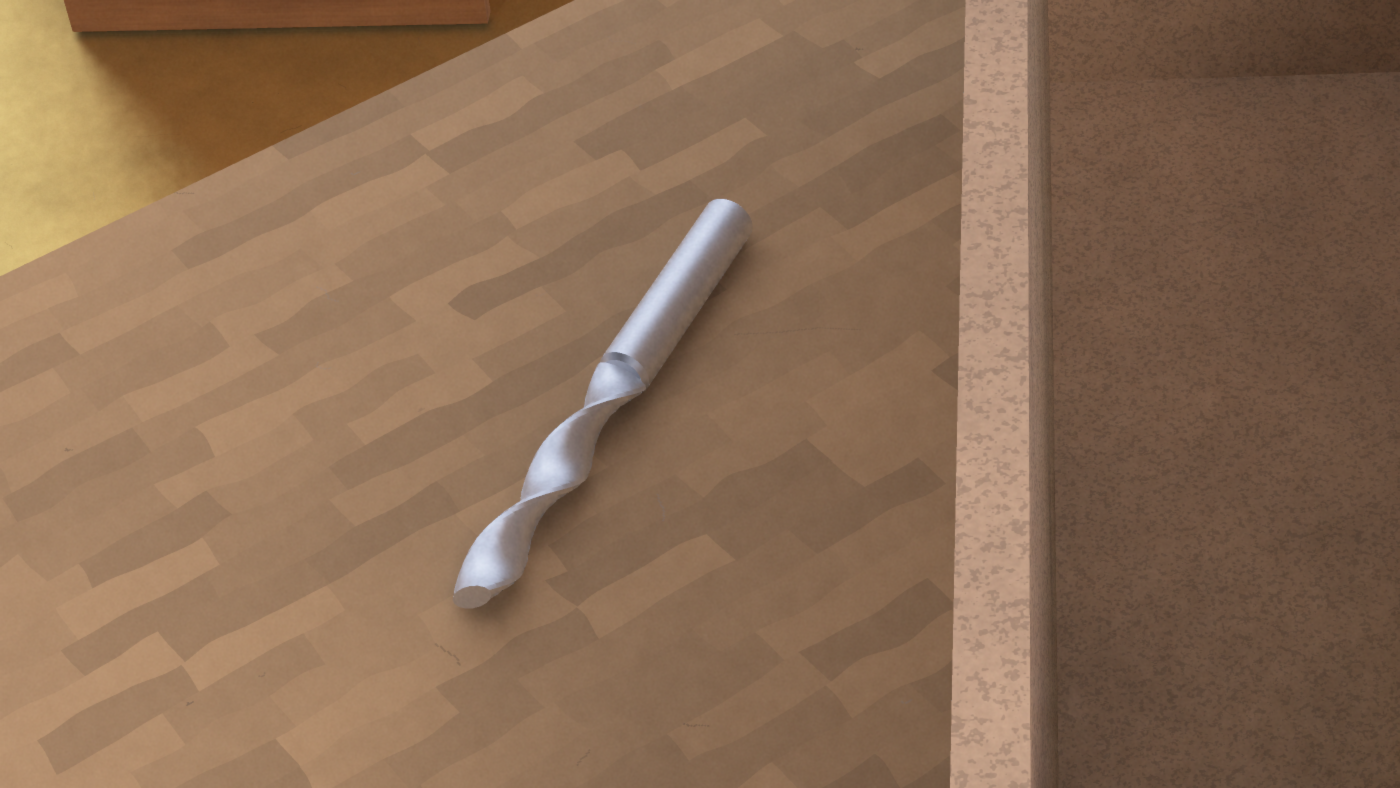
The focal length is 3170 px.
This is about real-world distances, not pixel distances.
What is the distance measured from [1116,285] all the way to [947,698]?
0.366 feet

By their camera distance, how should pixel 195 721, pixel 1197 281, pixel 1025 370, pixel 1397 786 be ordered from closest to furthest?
1. pixel 1025 370
2. pixel 1397 786
3. pixel 195 721
4. pixel 1197 281

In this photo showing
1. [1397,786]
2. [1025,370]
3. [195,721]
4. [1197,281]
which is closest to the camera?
[1025,370]

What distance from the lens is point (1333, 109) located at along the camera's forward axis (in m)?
0.670

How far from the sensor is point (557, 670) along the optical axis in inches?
22.76

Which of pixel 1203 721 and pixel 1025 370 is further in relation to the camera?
pixel 1203 721

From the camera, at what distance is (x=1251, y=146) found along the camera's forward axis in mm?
664

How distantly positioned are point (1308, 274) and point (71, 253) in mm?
261

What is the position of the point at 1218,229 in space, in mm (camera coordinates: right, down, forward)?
(106, -34, 645)

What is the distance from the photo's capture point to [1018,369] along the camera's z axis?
30.3 cm

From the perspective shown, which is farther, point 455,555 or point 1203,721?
point 455,555

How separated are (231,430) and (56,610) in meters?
0.055

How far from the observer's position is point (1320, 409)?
0.604 meters

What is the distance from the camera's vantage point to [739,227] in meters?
0.652

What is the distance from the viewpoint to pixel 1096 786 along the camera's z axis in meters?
0.543

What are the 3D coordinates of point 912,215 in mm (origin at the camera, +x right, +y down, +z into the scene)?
(44, -37, 663)

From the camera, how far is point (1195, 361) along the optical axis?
2.026 feet

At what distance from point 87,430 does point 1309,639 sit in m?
0.246

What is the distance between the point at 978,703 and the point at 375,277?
0.406m

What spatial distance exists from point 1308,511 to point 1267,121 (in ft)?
0.380

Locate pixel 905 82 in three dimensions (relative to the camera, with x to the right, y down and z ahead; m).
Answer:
(0.045, -0.068, 0.696)

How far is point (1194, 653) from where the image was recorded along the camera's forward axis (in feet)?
1.845
